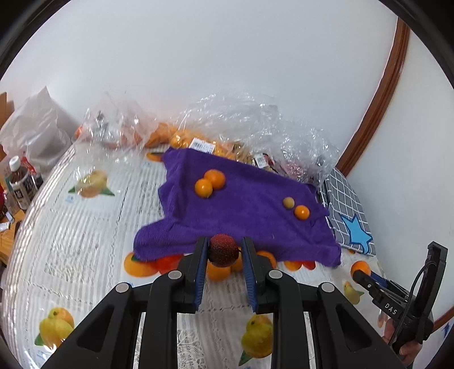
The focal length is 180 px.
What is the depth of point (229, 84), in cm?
40.8
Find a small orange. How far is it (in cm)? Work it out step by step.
Location: (204, 187)
Endpoints: (203, 178), (203, 197)
Size in pixels = 197 - 178 = 19 px
Physical size ≈ 3.4 cm
Distance from the camera = focal length · physical size / size in pixels = 180 · 3.4 / 19 = 32.2 cm
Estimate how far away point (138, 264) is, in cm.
18.5
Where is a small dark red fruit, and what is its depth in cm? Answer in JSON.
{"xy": [223, 249], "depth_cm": 11.0}
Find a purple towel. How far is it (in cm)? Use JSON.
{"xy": [248, 206], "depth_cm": 33.9}
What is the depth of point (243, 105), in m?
0.42
